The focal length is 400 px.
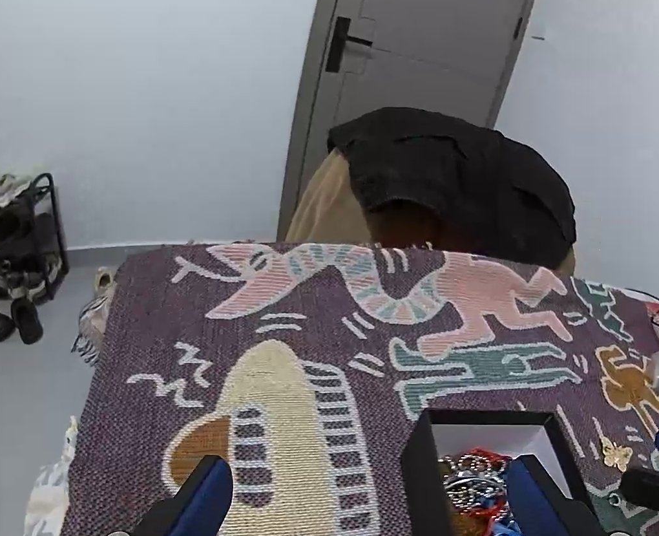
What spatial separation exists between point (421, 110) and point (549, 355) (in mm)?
508

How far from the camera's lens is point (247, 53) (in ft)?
4.391

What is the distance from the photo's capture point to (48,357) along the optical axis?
116.7 cm

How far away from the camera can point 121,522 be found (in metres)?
0.175

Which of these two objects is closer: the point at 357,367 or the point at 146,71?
the point at 357,367

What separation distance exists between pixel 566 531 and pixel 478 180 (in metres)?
0.663

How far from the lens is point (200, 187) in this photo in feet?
5.227

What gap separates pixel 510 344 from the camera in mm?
391

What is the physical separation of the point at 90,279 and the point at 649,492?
190.8cm

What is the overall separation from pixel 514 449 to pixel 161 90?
1.583m

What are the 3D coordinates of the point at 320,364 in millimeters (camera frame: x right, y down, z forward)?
(-8, 80, 325)

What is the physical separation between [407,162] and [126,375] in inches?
19.77

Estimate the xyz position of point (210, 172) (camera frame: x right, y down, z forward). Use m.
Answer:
(-0.490, -0.408, 1.567)

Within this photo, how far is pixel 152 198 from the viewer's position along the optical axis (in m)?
1.564

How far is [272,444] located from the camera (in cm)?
25.0

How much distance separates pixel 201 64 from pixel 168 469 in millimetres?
1483

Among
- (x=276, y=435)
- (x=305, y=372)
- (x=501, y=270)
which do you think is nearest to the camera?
(x=276, y=435)

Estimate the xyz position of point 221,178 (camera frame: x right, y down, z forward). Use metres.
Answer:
(-0.446, -0.385, 1.595)

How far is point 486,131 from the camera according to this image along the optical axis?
2.315 ft

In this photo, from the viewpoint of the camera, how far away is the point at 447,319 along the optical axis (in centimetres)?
41.0

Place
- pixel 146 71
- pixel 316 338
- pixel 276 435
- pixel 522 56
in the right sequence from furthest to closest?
pixel 522 56 → pixel 146 71 → pixel 316 338 → pixel 276 435

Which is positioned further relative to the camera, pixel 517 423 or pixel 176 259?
pixel 176 259

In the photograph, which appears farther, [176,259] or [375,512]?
[176,259]
